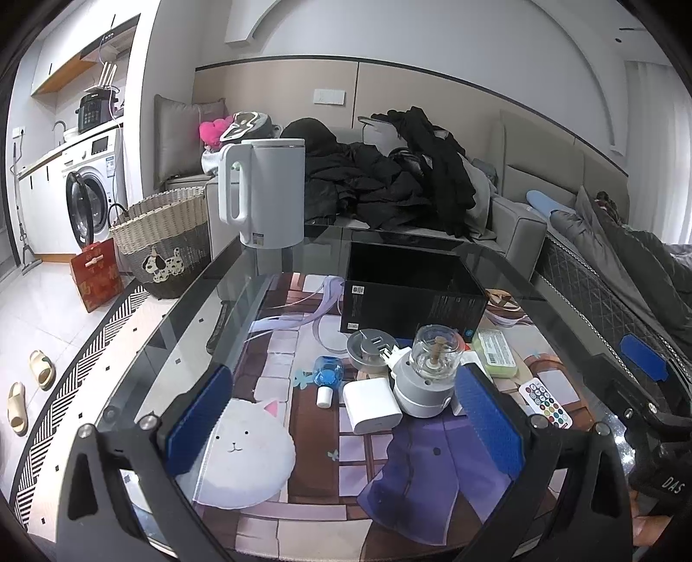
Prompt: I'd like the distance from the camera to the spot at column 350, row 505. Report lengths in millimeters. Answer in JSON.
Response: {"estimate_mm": 142}

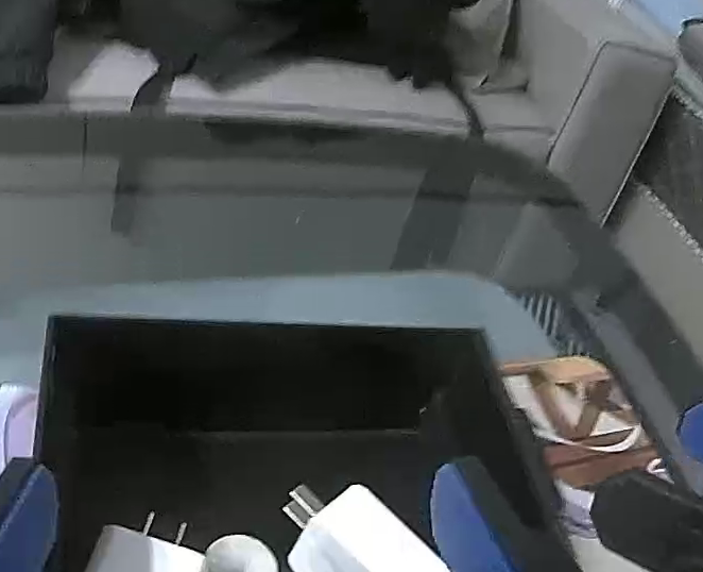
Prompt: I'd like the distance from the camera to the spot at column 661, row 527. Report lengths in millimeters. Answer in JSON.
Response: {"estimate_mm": 116}

